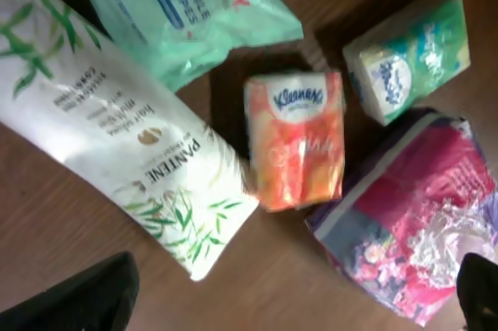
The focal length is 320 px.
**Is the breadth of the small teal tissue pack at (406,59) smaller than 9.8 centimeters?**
yes

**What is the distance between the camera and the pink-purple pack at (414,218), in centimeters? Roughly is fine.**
About 20 centimeters from the camera.

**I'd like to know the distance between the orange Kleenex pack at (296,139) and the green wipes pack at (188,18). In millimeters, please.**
Roughly 80 millimeters.

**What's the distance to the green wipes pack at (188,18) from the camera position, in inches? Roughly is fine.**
Estimated at 5 inches.

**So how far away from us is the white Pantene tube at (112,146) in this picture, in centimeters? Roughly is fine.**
I'd estimate 14 centimeters.

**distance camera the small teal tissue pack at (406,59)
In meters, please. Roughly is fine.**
That's 0.18 meters.

